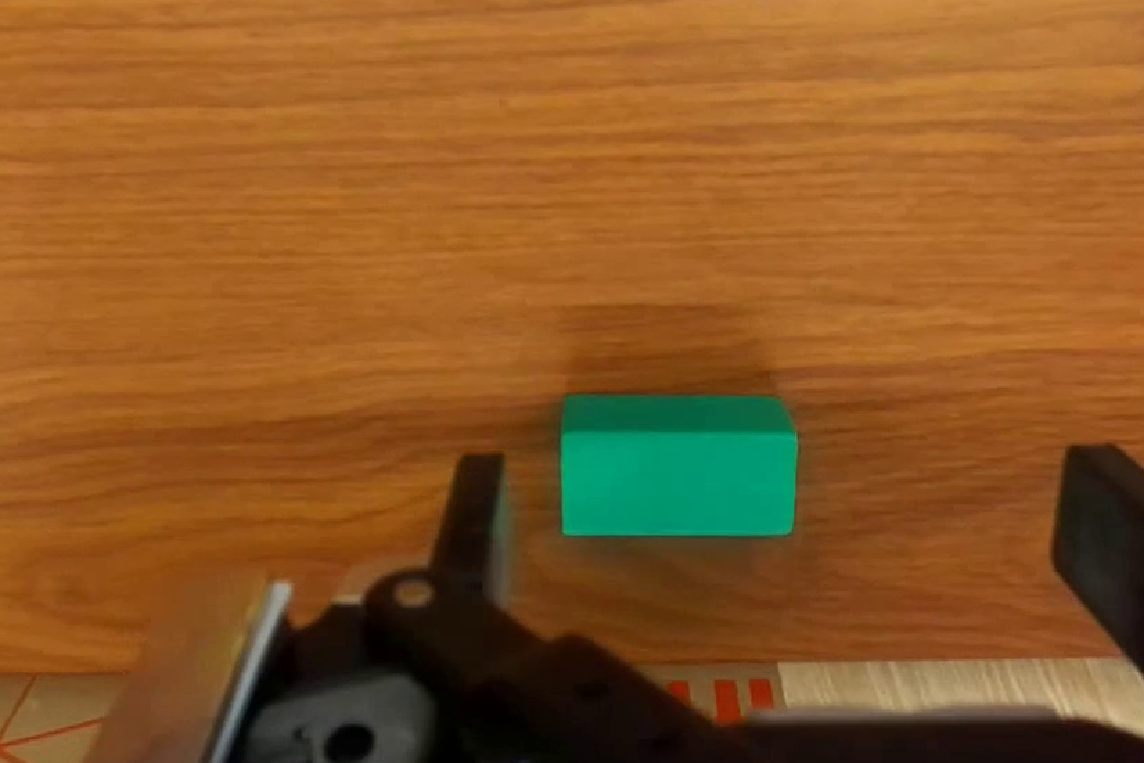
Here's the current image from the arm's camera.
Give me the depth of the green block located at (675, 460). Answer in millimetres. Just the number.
265
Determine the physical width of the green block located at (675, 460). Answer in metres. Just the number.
0.038
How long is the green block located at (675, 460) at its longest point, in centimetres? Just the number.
6.1
